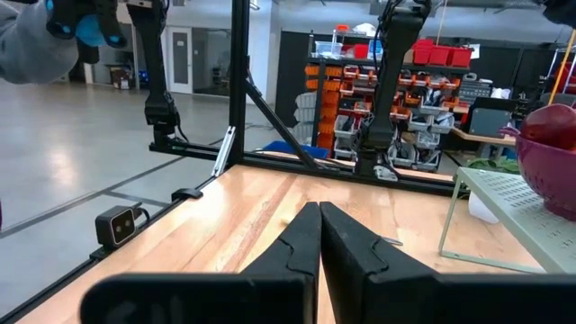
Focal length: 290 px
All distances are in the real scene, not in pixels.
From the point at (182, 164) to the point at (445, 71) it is 2.58m.
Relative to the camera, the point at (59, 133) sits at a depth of 3.74m.
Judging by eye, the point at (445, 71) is 2.09m from the camera.
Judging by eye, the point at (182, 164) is 3.11m from the camera.
